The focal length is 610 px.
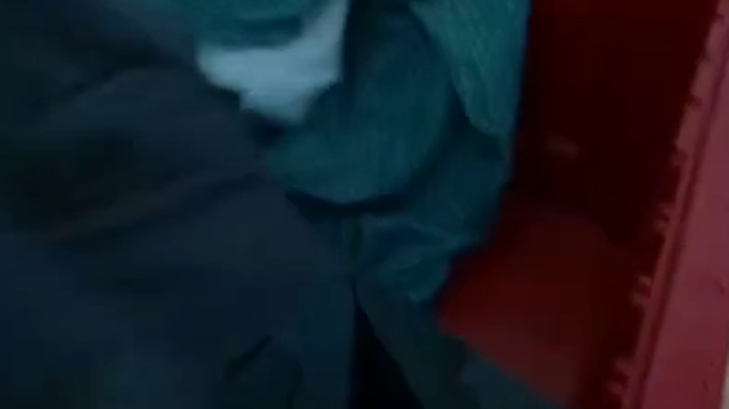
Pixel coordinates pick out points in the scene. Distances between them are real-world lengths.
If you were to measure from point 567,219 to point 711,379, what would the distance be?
0.25m

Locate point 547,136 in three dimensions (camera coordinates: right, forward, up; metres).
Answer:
(0.121, 0.429, 0.046)

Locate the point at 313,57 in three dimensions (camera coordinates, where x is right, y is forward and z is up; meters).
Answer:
(-0.036, 0.416, 0.101)

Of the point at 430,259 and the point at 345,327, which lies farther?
the point at 430,259

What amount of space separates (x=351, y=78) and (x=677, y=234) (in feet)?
0.83

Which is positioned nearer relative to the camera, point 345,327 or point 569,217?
point 345,327

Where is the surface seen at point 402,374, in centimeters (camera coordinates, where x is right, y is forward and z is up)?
(0.4, 7.3, -2.0)

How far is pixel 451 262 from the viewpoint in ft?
1.37

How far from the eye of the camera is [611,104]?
39.7 cm

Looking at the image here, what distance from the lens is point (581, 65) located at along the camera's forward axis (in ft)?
1.29

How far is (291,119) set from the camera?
0.44 m

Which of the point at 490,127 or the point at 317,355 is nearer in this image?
the point at 317,355

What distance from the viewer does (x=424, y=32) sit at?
1.288 feet

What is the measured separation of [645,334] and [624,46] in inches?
8.77

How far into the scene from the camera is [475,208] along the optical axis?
0.42 meters

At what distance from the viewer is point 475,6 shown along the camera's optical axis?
374 millimetres

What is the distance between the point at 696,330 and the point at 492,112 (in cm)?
21.4

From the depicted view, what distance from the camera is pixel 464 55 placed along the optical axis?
37.9cm

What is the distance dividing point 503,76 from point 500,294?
13.7 cm

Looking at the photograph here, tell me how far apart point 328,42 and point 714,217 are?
260 mm

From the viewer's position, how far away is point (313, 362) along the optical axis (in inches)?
2.84
